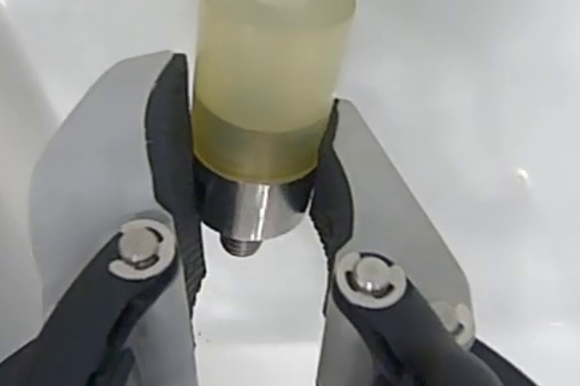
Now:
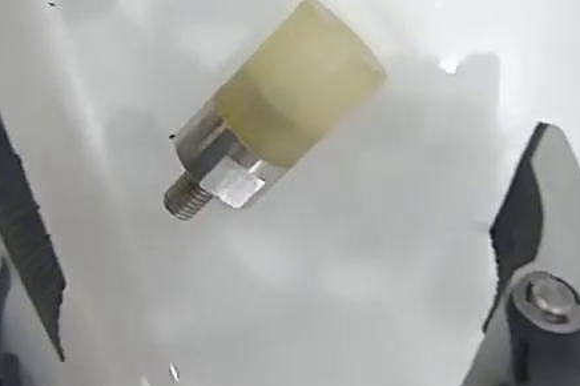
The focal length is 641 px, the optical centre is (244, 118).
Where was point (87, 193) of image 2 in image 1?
out of view
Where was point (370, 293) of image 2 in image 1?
out of view
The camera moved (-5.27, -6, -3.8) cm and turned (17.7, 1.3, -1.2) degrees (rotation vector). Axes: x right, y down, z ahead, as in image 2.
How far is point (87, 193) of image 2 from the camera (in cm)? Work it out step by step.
Match in image 1: out of view, so can't triangulate
Depth by eye ≈ 16.7 cm
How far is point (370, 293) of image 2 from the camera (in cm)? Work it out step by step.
Match in image 1: out of view, so can't triangulate
Depth by eye ≈ 16.9 cm
